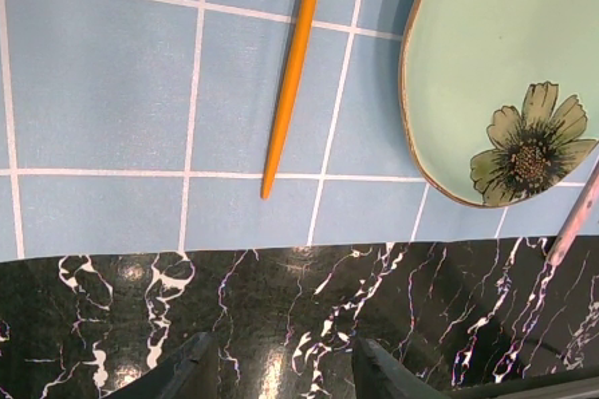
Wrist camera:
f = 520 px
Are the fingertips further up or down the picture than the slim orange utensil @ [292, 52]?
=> In the picture, the fingertips appear further down.
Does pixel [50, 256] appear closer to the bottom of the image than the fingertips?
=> No.
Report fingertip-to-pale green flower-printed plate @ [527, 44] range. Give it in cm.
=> The fingertips are 27.7 centimeters from the pale green flower-printed plate.
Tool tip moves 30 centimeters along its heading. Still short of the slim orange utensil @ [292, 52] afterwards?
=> No.
